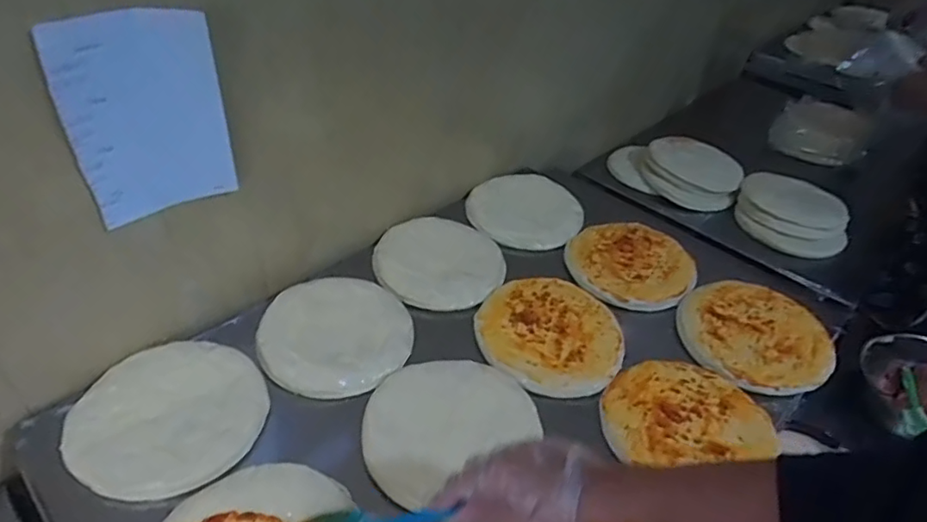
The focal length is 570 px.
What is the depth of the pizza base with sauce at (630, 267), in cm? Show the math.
Opposite edges: (569, 241), (690, 290)
True span ≈ 20.8 cm
Span in pixels = √((690 − 569)² + (290 − 241)²) = 131 px
Depth = focal length × true span ÷ span in pixels = 570 × 20.8 ÷ 131 = 90.5 cm
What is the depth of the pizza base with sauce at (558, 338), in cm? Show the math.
Opposite edges: (475, 339), (624, 339)
True span ≈ 20.7 cm
Span in pixels = 624 − 475 = 149 px
Depth = focal length × true span ÷ span in pixels = 570 × 20.7 ÷ 149 = 79.2 cm
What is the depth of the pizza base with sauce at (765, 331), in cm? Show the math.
Opposite edges: (684, 297), (828, 379)
True span ≈ 23.3 cm
Span in pixels = √((828 − 684)² + (379 − 297)²) = 166 px
Depth = focal length × true span ÷ span in pixels = 570 × 23.3 ÷ 166 = 80.0 cm
